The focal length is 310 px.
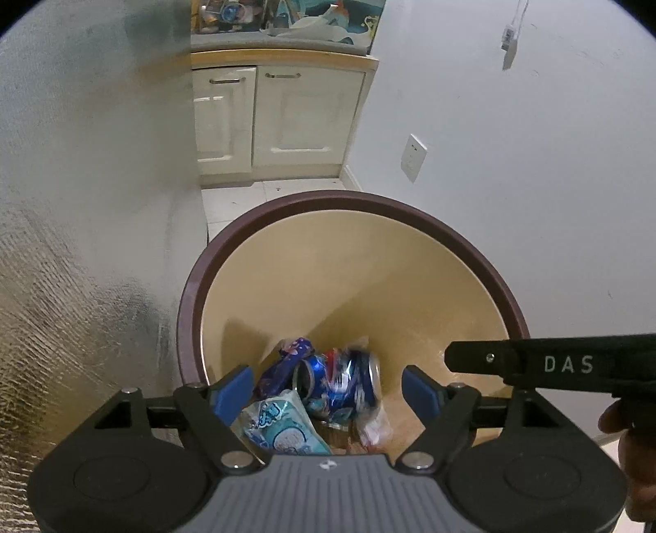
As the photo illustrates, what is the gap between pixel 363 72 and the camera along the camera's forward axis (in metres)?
0.770

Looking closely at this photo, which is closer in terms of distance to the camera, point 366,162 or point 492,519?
point 492,519

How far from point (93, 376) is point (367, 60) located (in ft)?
3.326

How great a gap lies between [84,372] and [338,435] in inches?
11.66

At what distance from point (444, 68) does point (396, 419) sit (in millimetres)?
705

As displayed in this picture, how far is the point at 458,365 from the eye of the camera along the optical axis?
0.133m

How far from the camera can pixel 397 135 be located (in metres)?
0.744

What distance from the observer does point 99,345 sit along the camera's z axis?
15.3 cm

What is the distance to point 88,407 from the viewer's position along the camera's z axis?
12.2cm

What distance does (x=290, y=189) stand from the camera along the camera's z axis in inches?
41.18

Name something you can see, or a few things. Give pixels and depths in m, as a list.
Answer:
- bin [410,254]: 0.281 m

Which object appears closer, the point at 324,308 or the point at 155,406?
the point at 155,406

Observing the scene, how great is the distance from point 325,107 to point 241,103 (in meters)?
0.276

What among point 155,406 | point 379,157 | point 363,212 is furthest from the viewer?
point 379,157

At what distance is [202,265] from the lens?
18.0 cm

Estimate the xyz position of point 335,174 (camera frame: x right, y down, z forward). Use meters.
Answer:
(0.031, -0.484, 1.116)

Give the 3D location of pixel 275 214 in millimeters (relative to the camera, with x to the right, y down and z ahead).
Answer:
(-39, -64, 221)

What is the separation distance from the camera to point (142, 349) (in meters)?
0.231
